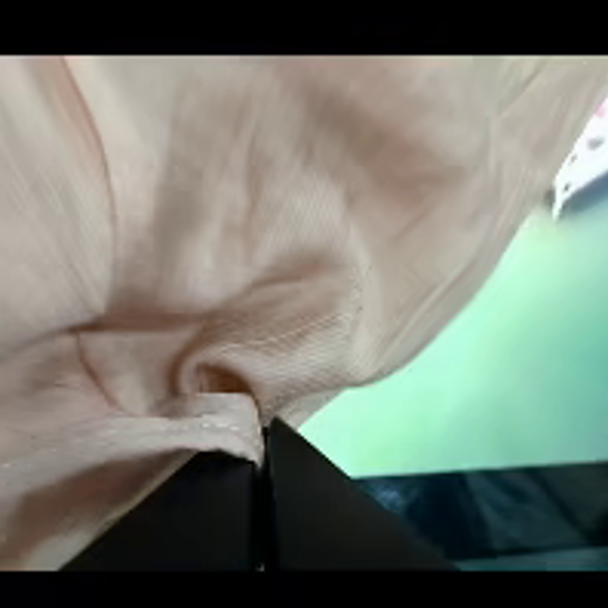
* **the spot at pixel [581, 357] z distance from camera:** 10 inches
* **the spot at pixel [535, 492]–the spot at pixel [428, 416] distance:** 2 inches
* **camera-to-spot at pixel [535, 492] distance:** 10 inches
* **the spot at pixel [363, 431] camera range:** 9 inches
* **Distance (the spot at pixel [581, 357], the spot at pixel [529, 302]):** 1 inch
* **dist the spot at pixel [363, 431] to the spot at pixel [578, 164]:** 4 inches
